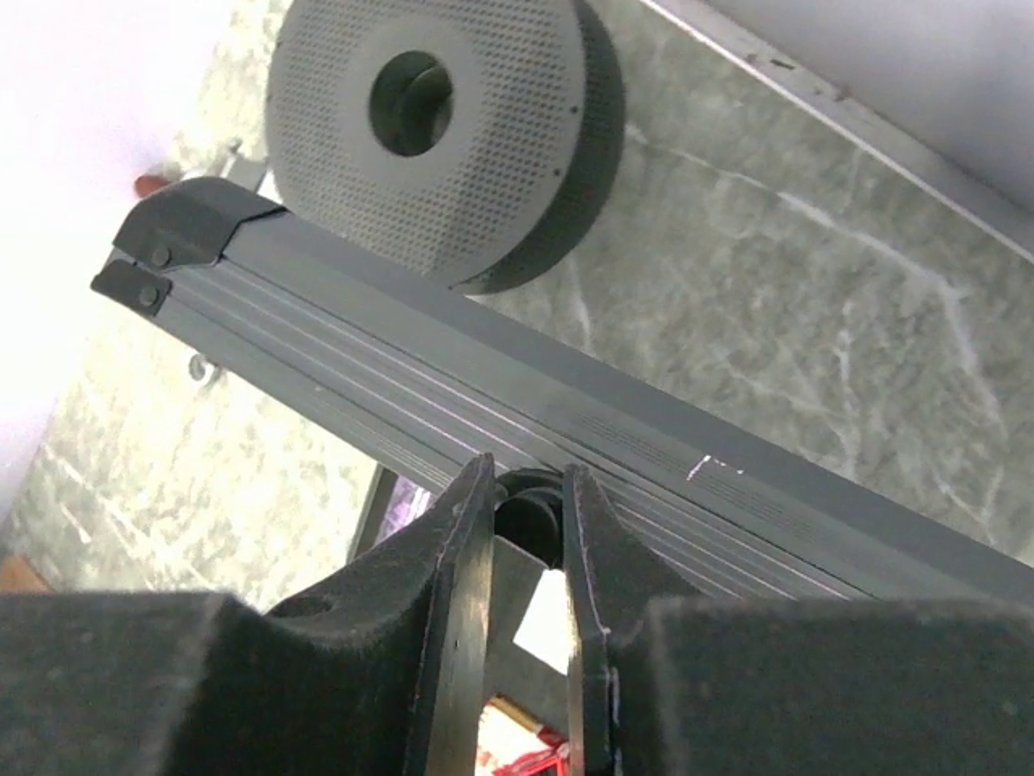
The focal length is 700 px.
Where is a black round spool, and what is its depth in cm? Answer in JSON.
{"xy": [517, 136], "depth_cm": 34.8}
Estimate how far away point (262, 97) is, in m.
0.493
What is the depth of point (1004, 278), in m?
0.328
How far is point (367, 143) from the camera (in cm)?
38.3
